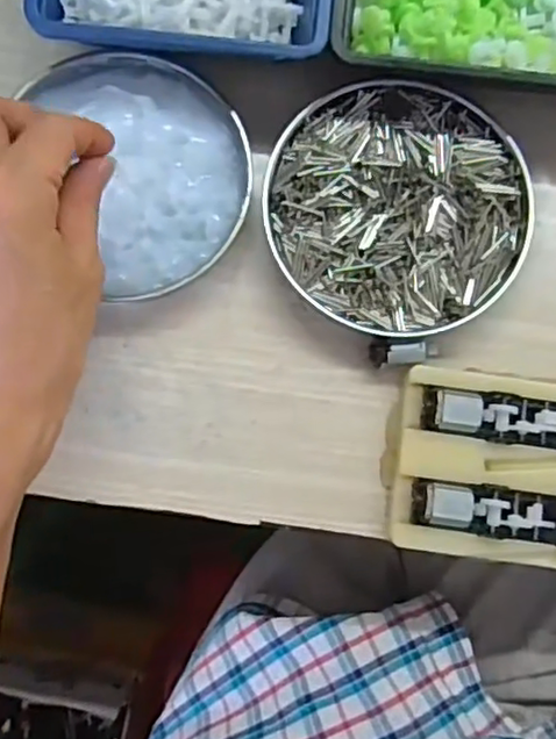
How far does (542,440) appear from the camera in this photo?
355 mm

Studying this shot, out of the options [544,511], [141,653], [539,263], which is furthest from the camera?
[141,653]

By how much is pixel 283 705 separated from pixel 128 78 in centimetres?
36.2

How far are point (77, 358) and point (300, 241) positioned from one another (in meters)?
0.14

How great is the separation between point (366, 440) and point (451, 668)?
15.0 cm

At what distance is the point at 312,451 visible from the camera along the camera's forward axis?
0.37 m

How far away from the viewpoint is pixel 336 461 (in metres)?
0.37

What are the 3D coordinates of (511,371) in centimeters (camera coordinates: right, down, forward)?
(12.4, 0.1, 38.2)

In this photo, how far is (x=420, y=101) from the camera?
376 mm

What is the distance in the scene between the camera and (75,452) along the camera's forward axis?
36.2 cm

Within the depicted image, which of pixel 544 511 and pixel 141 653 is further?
pixel 141 653

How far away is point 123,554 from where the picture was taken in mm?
1186

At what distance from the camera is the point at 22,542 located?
1158mm

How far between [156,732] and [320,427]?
0.795ft

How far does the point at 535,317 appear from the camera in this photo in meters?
0.39

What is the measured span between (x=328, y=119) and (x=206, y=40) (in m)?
0.07

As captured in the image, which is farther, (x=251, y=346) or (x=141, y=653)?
(x=141, y=653)

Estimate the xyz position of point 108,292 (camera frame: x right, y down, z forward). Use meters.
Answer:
(-0.083, -0.038, 0.354)

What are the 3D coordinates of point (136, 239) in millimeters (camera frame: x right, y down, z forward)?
(-72, -66, 365)

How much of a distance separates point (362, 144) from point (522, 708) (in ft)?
1.08

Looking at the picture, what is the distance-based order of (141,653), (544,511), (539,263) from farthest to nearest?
(141,653) > (539,263) > (544,511)

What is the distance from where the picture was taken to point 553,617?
0.43 m
